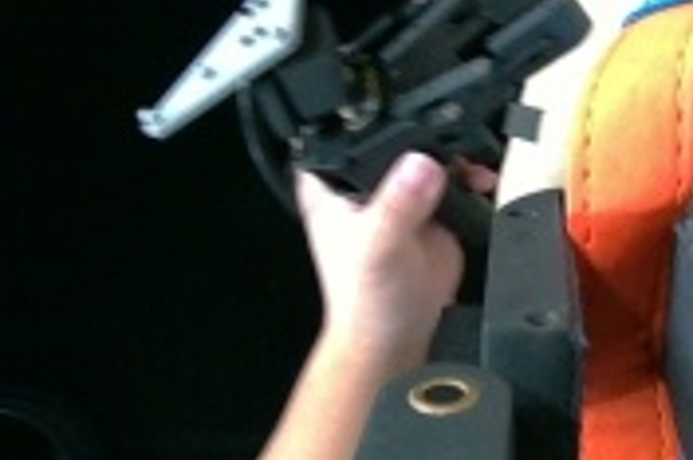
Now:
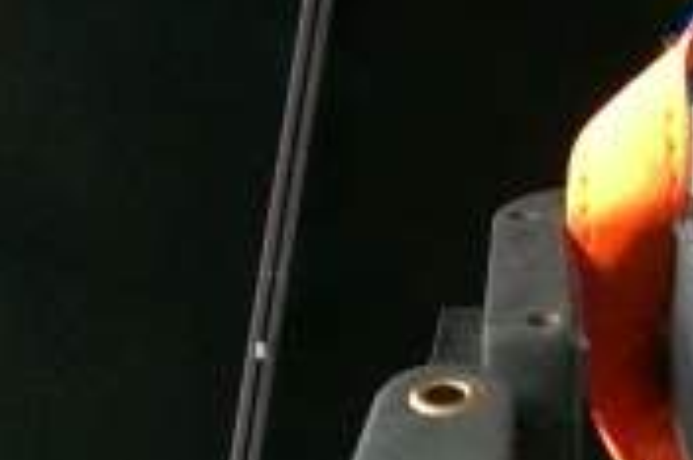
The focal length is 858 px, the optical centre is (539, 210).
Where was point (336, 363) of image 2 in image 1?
[65, 23]
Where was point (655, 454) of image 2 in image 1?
moved
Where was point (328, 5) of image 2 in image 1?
out of view
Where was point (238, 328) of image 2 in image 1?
out of view
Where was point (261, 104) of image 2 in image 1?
out of view
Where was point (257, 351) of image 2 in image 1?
out of view
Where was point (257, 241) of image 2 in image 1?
out of view
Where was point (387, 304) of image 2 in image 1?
out of view
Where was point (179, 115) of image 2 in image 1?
out of view
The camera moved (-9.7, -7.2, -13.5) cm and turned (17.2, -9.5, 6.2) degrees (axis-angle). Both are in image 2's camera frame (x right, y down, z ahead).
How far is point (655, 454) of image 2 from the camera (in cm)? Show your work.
In image 1: it moved, so can't triangulate
Depth by eye ≈ 11.2 cm
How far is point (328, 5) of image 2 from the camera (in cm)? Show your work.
In image 1: out of view, so can't triangulate
Depth by eye ≈ 118.7 cm
